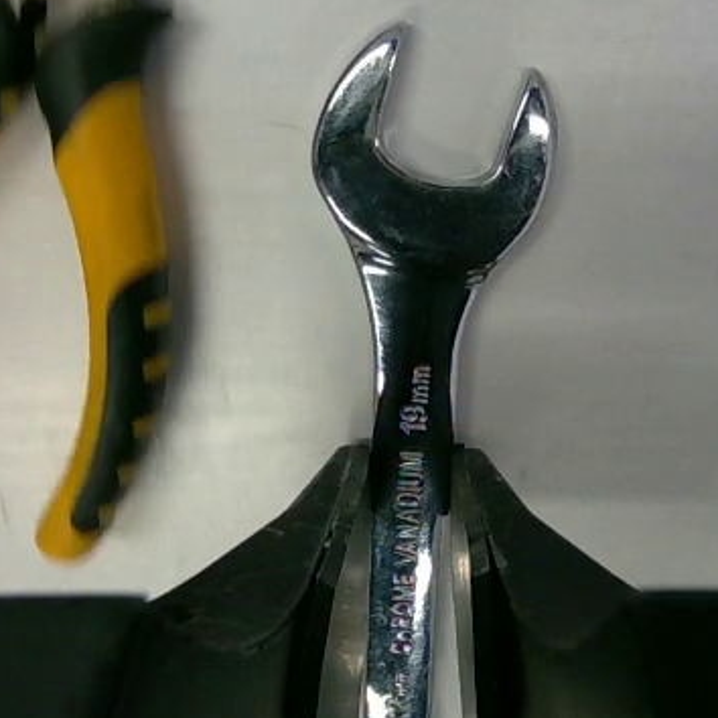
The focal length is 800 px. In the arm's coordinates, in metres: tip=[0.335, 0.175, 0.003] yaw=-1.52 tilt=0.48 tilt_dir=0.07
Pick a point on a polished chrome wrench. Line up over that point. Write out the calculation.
Polished chrome wrench: at (426, 240)
Where the gripper would land: (409, 465)
Error right in the picture ≈ 0.003 m
Error up in the picture ≈ 0.045 m
Picture right, in the arm's axes = (cos(yaw), sin(yaw)) = (cos(-1.52), sin(-1.52)) = (0.051, -0.999)
Picture up, in the arm's axes = (-sin(yaw), cos(yaw)) = (0.999, 0.051)
Move = error right * picture right + error up * picture up = 0.003 * (0.051, -0.999) + 0.045 * (0.999, 0.051) = (0.045, -0.001) m
Target = tip + move = (0.335, 0.175) + (0.045, -0.001) = (0.380, 0.174) m
Distance to move = sqrt(0.045^2 + (-0.001)^2) = 0.045 m
Already lined up (within 0.02 m)? 0.045 >= 0.02, so no
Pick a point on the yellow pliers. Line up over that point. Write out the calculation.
Yellow pliers: at (3, 47)
Where the gripper would land: (409, 465)
Error right in the picture ≈ -0.055 m
Error up in the picture ≈ 0.075 m
Picture right, in the arm's axes = (cos(yaw), sin(yaw)) = (cos(-1.52), sin(-1.52)) = (0.051, -0.999)
Picture up, in the arm's axes = (-sin(yaw), cos(yaw)) = (0.999, 0.051)
Move = error right * picture right + error up * picture up = -0.055 * (0.051, -0.999) + 0.075 * (0.999, 0.051) = (0.072, 0.059) m
Target = tip + move = (0.335, 0.175) + (0.072, 0.059) = (0.407, 0.234) m
Distance to move = sqrt(0.072^2 + 0.059^2) = 0.093 m
Already lined up (within 0.02 m)? 0.093 >= 0.02, so no
